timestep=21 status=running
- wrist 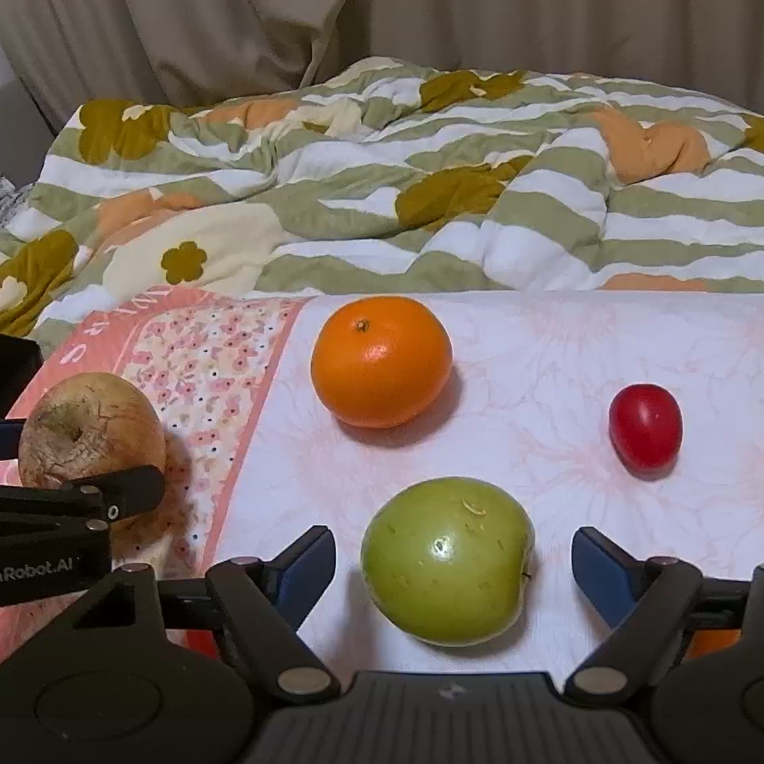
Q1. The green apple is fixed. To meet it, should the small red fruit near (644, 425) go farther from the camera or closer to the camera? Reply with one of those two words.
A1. Closer

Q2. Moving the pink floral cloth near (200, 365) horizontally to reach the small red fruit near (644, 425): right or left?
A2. Right

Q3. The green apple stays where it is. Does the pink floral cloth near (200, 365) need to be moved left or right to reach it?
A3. Right

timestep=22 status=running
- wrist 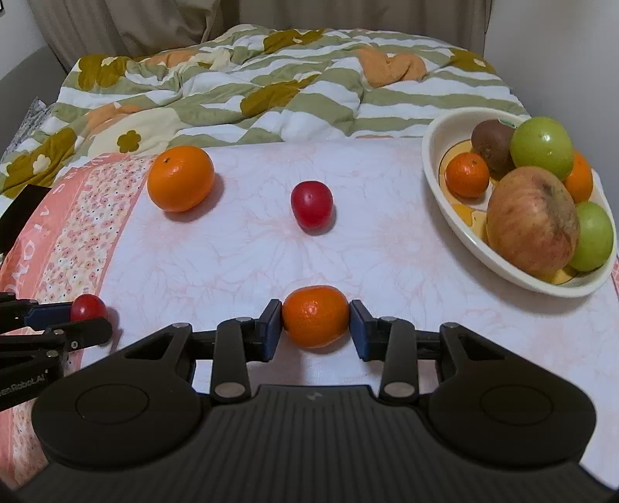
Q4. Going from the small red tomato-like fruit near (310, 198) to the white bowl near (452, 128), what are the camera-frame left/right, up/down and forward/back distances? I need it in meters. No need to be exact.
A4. Right: 0.13 metres, up: 0.07 metres, forward: 0.03 metres

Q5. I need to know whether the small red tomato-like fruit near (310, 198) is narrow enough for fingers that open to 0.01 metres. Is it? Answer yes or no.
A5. No

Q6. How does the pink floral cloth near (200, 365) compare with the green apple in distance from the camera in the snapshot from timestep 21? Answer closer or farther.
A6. Farther

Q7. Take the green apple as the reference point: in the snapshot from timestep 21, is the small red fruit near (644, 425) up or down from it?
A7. Up

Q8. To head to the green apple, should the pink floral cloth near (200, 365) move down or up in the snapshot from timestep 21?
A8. Down

